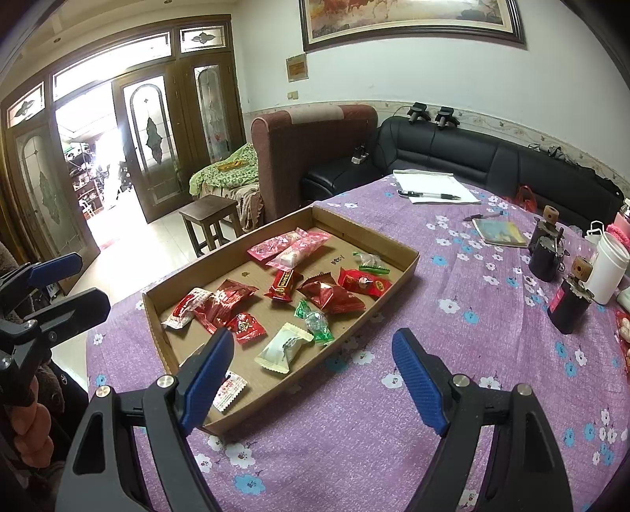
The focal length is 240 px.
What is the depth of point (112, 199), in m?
3.341
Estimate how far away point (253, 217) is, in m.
1.634
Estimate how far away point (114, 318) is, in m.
0.264
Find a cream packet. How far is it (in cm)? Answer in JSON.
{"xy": [280, 351], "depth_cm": 20.8}
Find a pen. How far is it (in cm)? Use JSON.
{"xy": [401, 192], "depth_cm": 50.8}
